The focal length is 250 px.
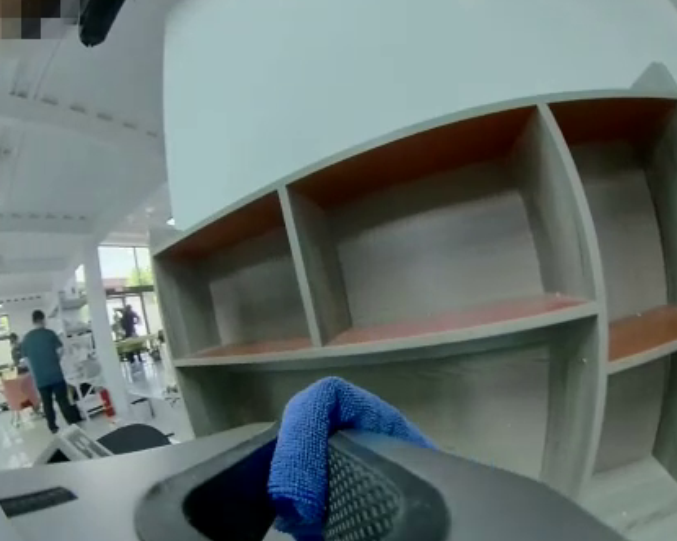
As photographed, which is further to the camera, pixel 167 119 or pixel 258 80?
pixel 167 119

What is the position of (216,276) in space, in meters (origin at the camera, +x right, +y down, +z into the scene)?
(-0.271, 0.009, 0.503)

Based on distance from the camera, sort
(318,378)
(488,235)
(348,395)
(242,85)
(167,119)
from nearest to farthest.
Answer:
(348,395) → (488,235) → (318,378) → (242,85) → (167,119)

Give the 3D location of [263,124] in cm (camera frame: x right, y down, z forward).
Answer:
(-14.5, -30.5, 45.8)

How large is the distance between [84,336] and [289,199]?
175.33 inches

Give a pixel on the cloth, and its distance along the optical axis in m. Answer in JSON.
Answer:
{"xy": [307, 450], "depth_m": 0.073}

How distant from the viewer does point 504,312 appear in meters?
0.265

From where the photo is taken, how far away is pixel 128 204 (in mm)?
2252

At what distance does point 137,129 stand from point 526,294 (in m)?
2.770

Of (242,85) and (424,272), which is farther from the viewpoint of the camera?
(242,85)

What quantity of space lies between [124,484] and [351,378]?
0.399 m

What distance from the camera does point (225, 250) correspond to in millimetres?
488

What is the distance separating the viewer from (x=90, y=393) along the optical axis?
2.233 m

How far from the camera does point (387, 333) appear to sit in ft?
0.959

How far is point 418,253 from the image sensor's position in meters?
0.373

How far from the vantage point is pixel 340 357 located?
0.392m

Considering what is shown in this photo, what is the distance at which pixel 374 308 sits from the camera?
393mm

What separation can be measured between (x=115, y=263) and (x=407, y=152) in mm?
4288
